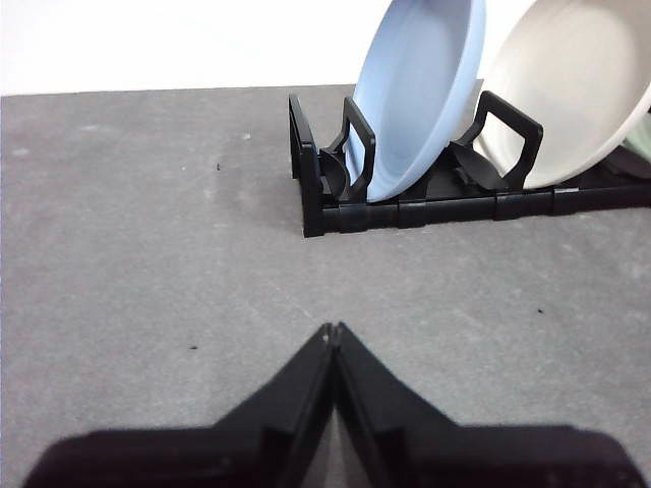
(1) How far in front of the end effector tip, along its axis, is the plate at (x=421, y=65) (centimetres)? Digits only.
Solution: 32.1
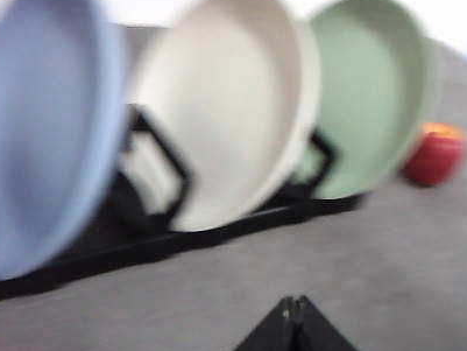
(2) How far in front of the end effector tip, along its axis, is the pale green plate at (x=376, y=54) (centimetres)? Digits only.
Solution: 43.4
